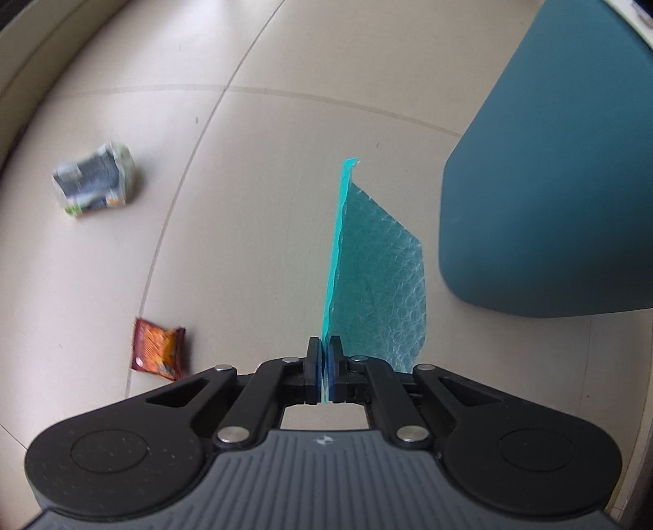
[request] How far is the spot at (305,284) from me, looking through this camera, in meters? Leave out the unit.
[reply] 0.310
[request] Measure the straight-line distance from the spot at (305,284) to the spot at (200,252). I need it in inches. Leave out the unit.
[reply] 4.7
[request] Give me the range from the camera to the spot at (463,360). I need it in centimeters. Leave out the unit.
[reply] 30.5
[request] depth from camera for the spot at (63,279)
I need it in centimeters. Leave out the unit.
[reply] 28.7
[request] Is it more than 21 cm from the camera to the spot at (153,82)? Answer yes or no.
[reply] Yes.
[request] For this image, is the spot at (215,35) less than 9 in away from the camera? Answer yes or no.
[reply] No.
